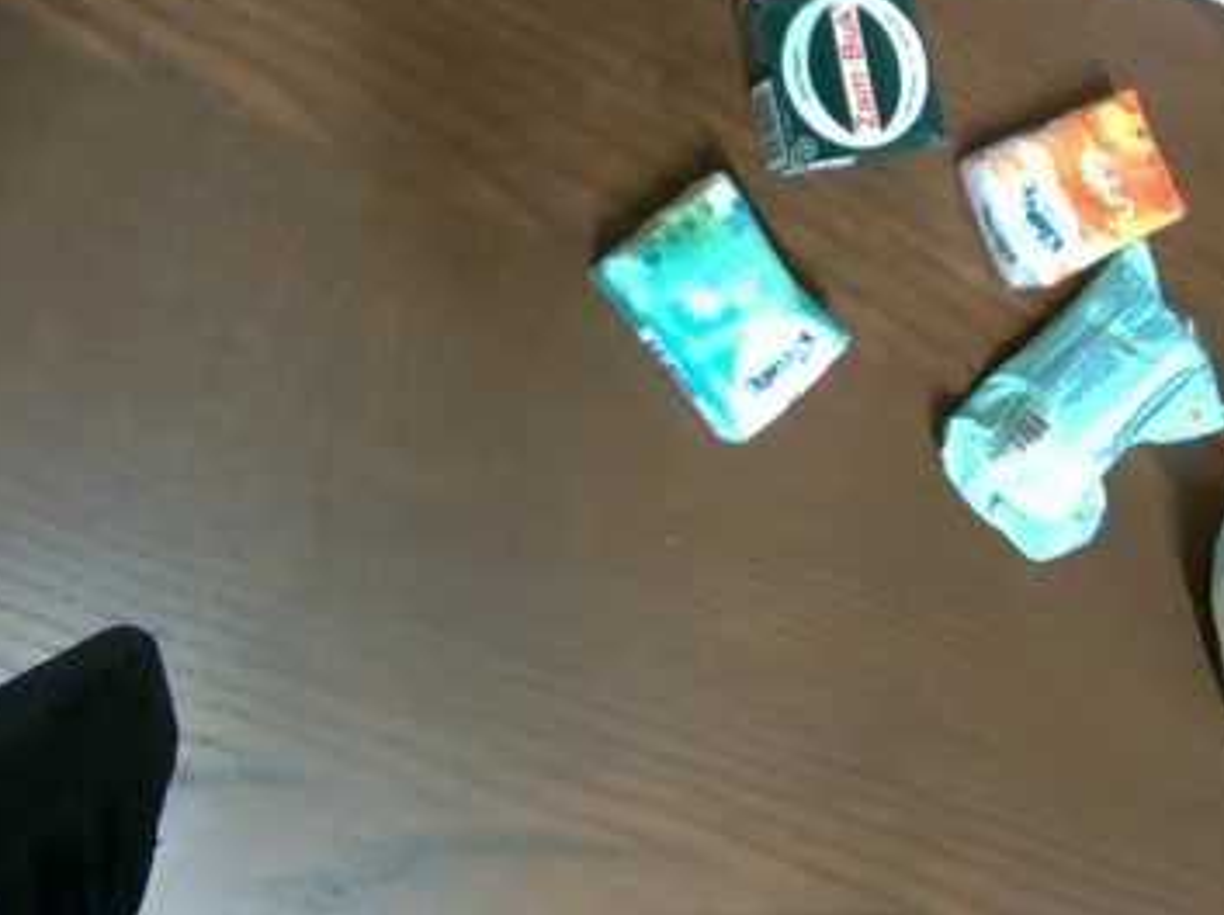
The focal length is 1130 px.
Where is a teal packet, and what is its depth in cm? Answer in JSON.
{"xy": [743, 341], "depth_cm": 36.1}
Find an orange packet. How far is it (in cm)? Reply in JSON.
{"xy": [1066, 185], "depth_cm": 41.3}
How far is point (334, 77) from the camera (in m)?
0.354
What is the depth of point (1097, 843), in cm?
42.7
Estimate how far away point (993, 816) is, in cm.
41.3
